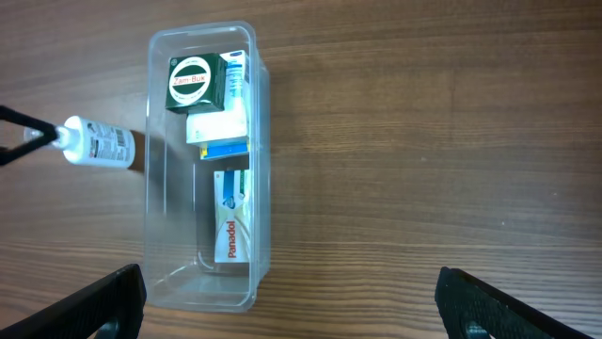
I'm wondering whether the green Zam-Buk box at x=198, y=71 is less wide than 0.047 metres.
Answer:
No
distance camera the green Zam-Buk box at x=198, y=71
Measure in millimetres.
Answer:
344 millimetres
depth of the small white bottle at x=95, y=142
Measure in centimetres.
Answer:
38.8 centimetres
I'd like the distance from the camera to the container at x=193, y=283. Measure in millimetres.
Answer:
388 millimetres
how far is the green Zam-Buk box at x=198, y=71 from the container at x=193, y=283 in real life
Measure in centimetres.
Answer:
26.2 centimetres
